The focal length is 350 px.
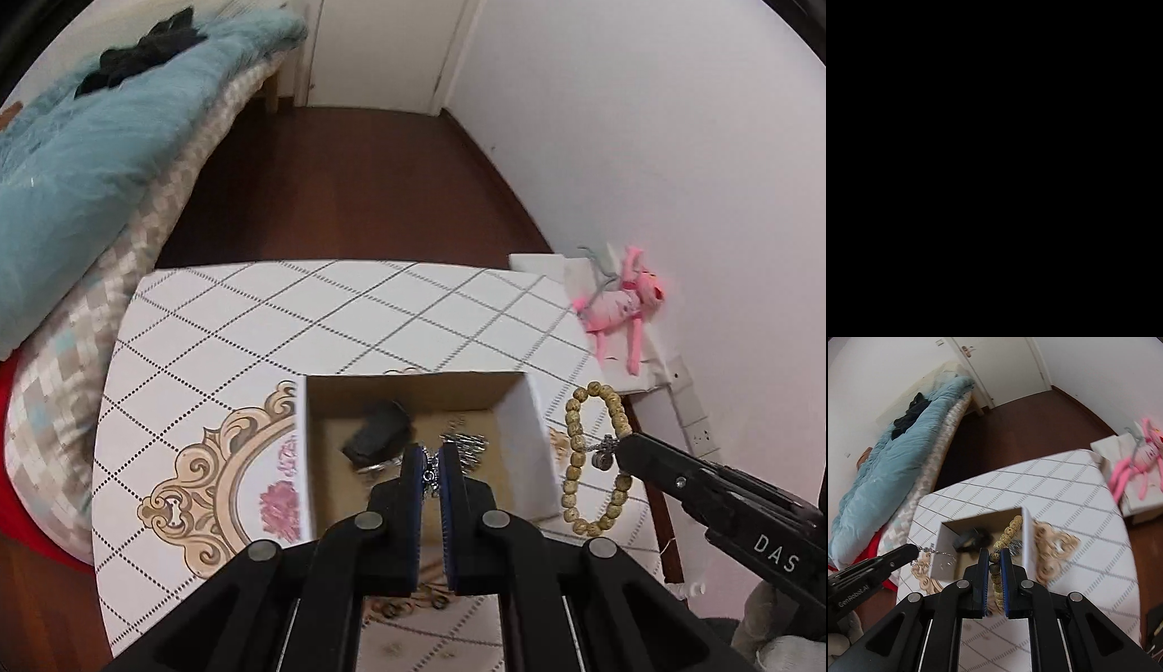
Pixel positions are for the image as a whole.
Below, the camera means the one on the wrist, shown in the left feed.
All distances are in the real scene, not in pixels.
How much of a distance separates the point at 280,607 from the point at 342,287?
0.329 meters

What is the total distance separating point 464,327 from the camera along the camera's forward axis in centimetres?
36.9

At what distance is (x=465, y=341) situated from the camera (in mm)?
358

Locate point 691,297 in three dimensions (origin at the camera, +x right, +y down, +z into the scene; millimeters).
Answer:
(665, -107, 629)

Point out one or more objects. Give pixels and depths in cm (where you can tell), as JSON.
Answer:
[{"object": "beaded bracelet", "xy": [592, 458]}, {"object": "cardboard box", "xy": [528, 430], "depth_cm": 25.7}]

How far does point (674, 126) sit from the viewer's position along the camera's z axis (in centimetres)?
56.6

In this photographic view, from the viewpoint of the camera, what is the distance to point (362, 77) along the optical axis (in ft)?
5.333

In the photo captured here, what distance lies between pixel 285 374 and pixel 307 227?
88.8 cm

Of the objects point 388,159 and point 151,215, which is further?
point 388,159

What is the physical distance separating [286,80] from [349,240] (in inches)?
54.85

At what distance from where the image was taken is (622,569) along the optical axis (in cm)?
5.3

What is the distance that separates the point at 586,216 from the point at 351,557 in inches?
44.95

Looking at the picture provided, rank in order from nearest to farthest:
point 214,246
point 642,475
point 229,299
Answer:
point 642,475 → point 229,299 → point 214,246

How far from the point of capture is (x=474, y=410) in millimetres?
311

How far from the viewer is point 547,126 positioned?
1059 millimetres

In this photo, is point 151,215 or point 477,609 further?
point 151,215

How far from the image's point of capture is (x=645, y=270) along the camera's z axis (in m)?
0.744

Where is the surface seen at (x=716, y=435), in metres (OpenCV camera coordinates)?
(0.712, 0.218, 0.549)
